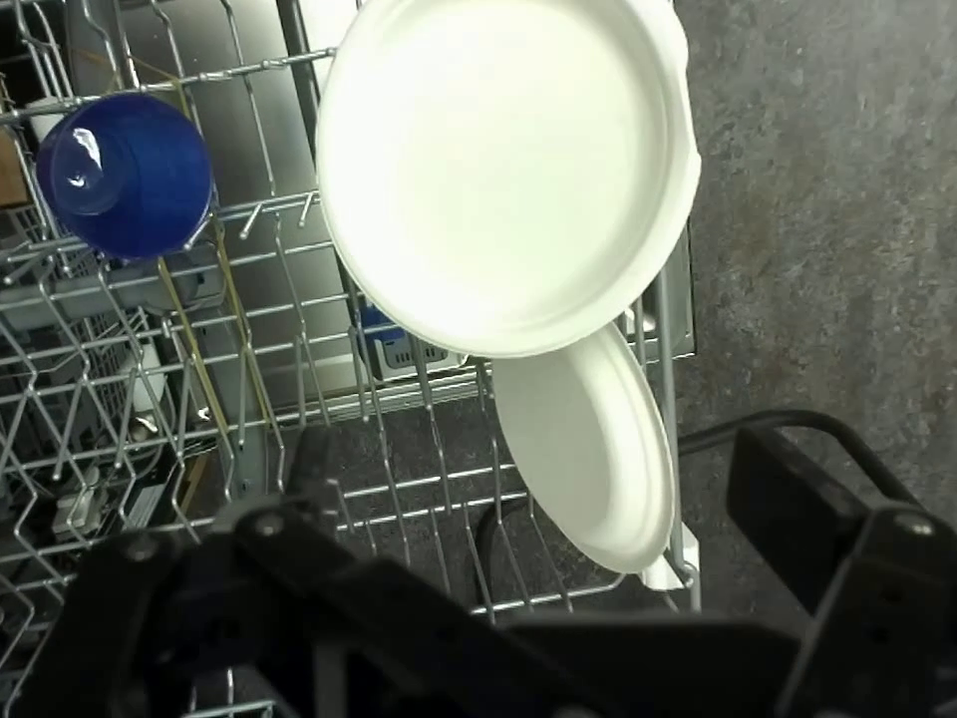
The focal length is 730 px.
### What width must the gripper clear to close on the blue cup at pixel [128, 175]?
About 7.7 cm.

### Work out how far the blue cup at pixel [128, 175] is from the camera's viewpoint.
Close to 34.3 cm.

